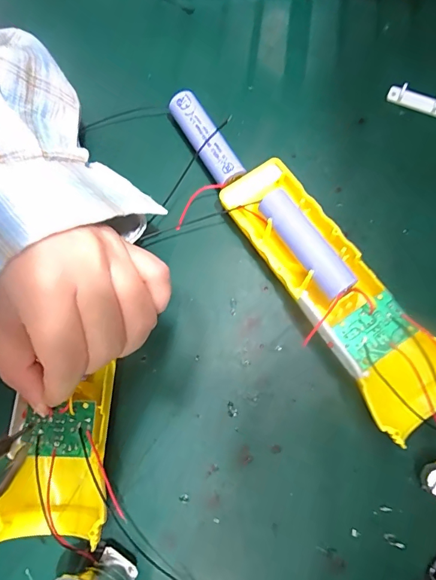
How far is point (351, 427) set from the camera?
0.710 feet

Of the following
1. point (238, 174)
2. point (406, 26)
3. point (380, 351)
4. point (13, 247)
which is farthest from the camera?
point (406, 26)

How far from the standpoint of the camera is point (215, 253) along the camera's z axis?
0.249 m

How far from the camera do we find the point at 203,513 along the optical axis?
0.210 meters

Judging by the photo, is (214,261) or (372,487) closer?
(372,487)

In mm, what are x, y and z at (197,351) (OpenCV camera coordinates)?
(-11, 35, 230)

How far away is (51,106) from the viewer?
0.221 meters

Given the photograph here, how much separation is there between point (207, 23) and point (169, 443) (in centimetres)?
27.7

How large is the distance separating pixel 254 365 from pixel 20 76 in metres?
0.194

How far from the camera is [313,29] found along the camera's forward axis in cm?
28.3

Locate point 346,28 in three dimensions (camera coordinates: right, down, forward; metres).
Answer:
(0.088, -0.179, 0.280)

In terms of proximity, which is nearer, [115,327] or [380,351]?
[115,327]

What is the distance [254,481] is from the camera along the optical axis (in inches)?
8.42

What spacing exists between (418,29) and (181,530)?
0.346 metres

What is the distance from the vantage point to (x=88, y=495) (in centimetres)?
21.7

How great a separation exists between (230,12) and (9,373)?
10.81 inches

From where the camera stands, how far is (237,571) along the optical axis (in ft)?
0.664

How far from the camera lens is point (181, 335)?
234mm

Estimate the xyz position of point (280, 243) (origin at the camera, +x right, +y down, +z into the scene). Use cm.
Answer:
(3.5, -2.6, 23.0)

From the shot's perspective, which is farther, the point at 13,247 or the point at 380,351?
the point at 380,351

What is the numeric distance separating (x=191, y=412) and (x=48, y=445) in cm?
7.3

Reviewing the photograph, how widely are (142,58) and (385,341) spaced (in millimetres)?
242

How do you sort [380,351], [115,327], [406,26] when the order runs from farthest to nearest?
[406,26] > [380,351] > [115,327]
